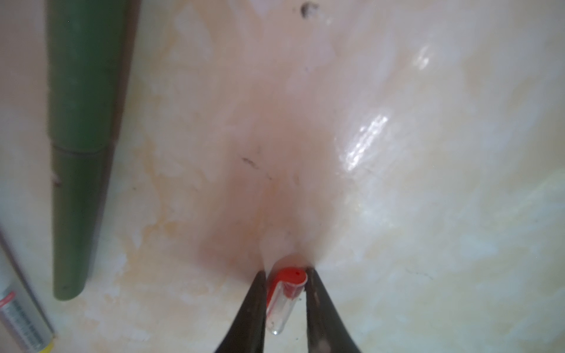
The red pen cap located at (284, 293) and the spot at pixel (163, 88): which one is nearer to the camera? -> Should be the spot at pixel (163, 88).
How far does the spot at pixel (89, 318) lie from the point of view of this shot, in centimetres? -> Close to 11.2 cm.
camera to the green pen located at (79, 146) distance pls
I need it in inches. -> I'd estimate 2.3 in.
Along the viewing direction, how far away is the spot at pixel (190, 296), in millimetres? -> Close to 103 mm.
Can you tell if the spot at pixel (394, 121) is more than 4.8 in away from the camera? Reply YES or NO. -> NO
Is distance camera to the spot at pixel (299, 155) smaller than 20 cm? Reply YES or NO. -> YES
